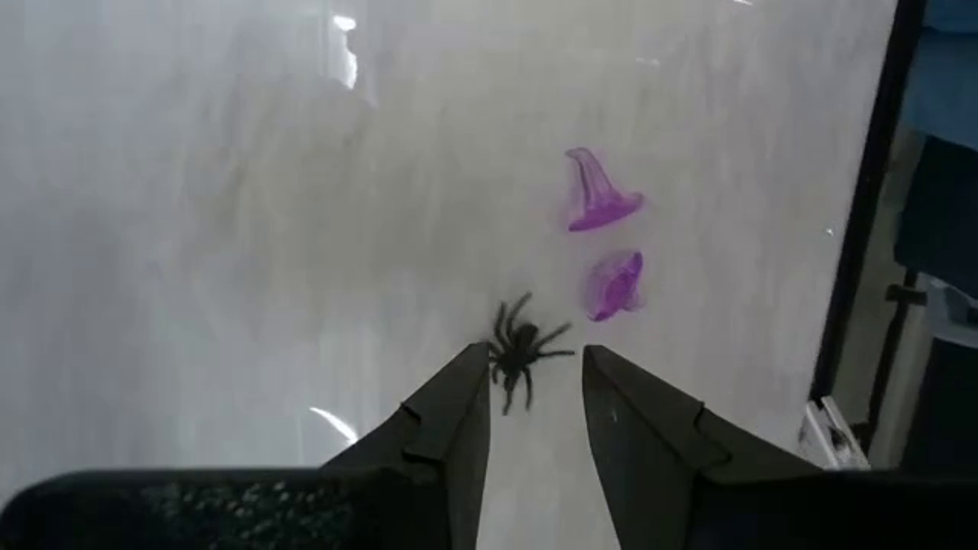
What's the left-right separation from the fingertips to the black spider (metres)? -> Left by 0.004 m.
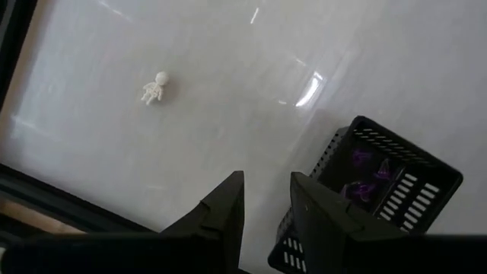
What's the left-right separation from the fingertips to the small white skeleton (metres)? -> Left by 0.099 m.
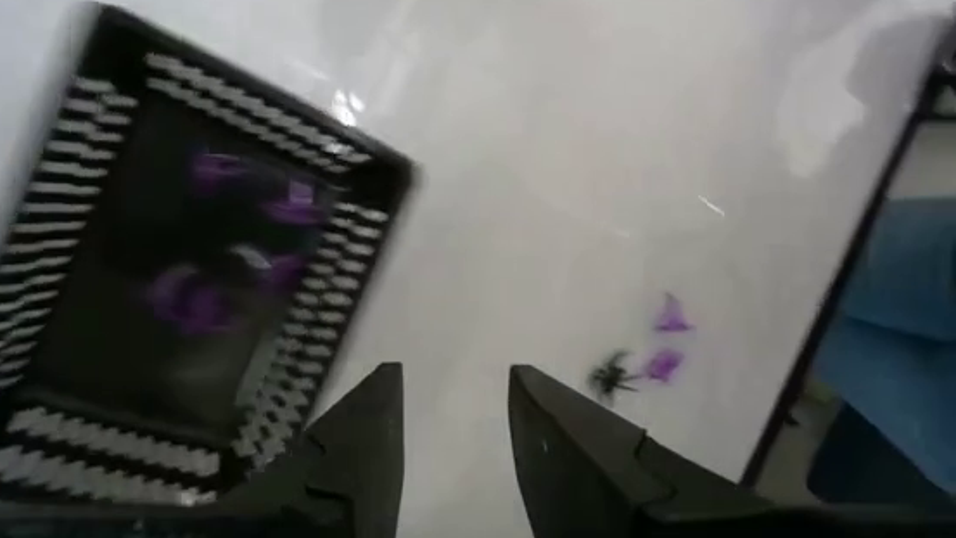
What's the left-right separation from the fingertips to the black spider (metres)? -> Right by 0.101 m.
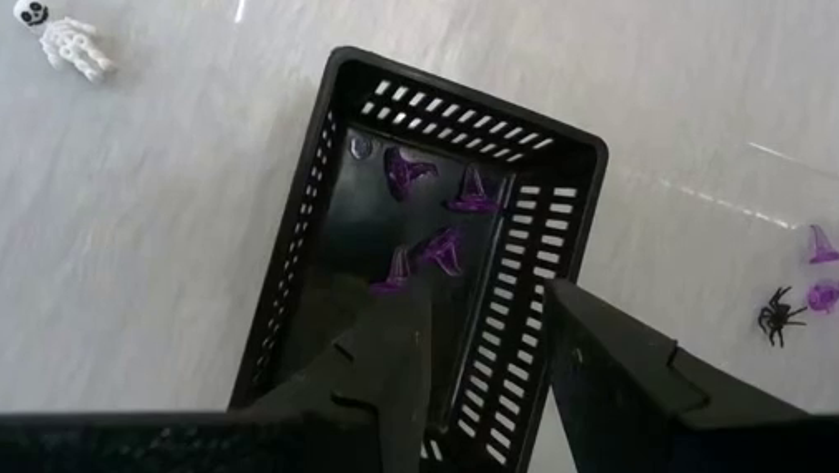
What's the left-right separation from the fingertips to the black basket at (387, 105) (metres)? -> Left by 0.032 m.
